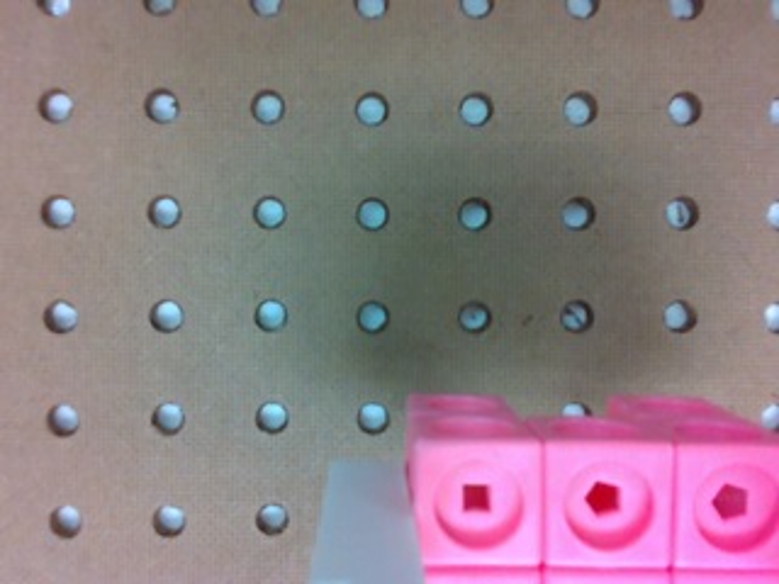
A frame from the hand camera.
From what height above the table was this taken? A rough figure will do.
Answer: It's 0.18 m up.
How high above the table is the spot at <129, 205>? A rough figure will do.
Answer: It's 0.00 m up.
